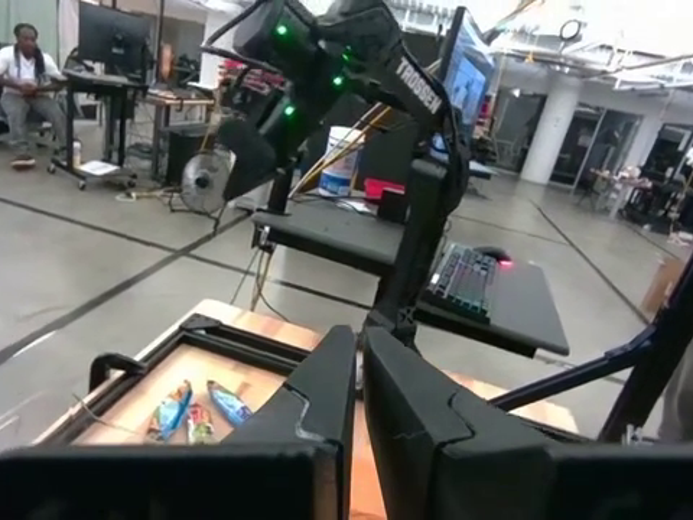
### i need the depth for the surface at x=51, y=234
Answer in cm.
306.2 cm.

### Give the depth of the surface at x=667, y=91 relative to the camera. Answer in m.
4.905 m.

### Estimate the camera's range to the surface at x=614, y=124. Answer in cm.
515.3 cm.

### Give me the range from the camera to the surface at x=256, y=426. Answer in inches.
2.4 in.

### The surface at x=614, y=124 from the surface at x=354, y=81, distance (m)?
5.572 m.

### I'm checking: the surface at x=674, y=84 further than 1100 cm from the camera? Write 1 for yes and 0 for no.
0

